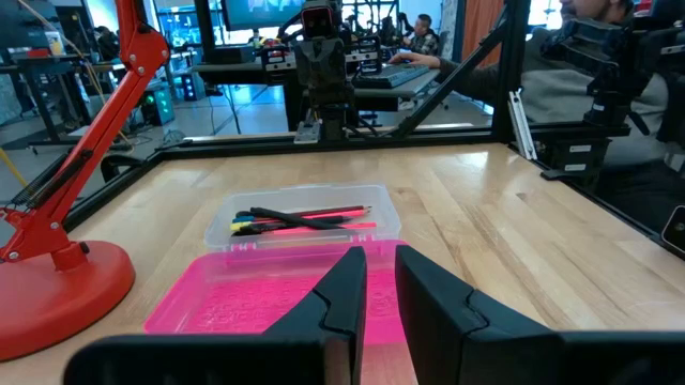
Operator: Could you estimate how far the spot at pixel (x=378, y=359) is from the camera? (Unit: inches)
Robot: 10.5 inches
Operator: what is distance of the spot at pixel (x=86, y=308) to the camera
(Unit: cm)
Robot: 30.9 centimeters
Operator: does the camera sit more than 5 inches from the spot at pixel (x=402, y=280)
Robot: No
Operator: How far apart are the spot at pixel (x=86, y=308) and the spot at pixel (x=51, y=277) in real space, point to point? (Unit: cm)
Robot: 6.0 centimeters
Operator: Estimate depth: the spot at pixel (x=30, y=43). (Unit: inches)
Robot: 133.1 inches
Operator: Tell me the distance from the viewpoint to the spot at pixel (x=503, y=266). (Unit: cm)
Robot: 36.1 centimeters
